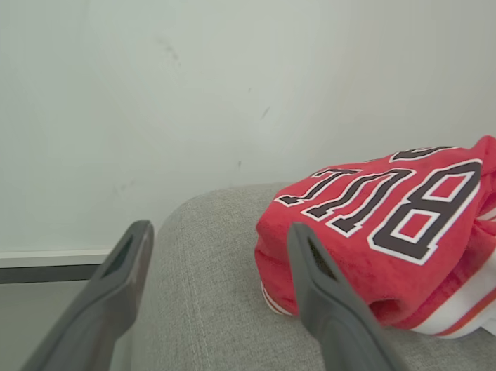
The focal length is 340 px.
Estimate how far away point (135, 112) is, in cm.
50.3
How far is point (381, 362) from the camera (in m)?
0.064
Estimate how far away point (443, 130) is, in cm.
61.5
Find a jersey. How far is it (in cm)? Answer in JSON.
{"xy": [454, 241], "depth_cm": 14.3}
